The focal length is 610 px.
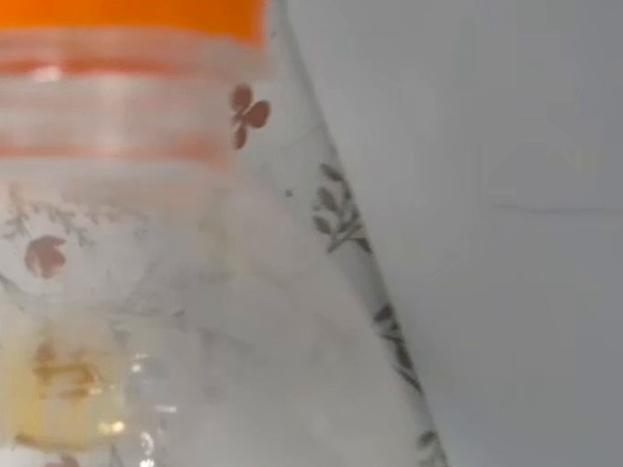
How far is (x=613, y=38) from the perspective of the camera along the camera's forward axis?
0.101 meters

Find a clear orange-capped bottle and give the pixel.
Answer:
[90,381]

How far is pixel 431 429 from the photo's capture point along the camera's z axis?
197 millimetres

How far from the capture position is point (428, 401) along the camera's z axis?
18.9cm

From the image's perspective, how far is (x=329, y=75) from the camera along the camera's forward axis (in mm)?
163
